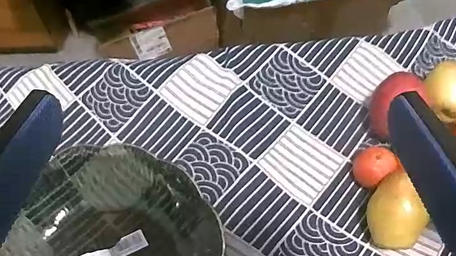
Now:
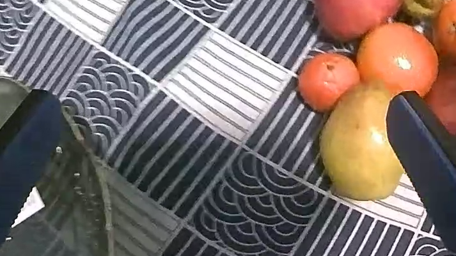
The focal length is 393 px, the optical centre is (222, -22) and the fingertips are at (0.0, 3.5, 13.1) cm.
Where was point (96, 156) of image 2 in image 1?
[204, 210]
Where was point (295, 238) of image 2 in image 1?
out of view
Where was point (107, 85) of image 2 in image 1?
[212, 158]
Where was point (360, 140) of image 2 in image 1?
[395, 208]
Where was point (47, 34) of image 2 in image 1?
[158, 112]
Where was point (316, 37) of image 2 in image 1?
[367, 134]
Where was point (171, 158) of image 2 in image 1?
[260, 213]
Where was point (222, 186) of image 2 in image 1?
[294, 235]
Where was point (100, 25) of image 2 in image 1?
[205, 112]
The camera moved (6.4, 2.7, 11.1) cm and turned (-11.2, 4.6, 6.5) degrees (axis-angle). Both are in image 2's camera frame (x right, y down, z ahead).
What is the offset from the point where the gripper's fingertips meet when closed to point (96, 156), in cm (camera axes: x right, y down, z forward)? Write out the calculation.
In image 1: (204, 210)
Lens distortion: too large to triangulate
Depth ≈ 25.4 cm
Right of the camera ≈ -9.1 cm
Down from the camera ≈ 13.0 cm
Offset = (right, down, depth) − fingertips = (-9.1, 13.0, 25.4) − (0.0, 3.5, 13.1) = (-9.1, 9.5, 12.3) cm
Between the fingers? no
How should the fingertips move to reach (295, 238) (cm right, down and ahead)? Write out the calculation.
In image 1: out of view, so can't triangulate
Depth ≈ 21.8 cm
Right of the camera ≈ 4.9 cm
Down from the camera ≈ 17.5 cm
Offset = (right, down, depth) − fingertips = (4.9, 17.5, 21.8) − (0.0, 3.5, 13.1) = (4.9, 14.0, 8.7) cm
Between the fingers? no
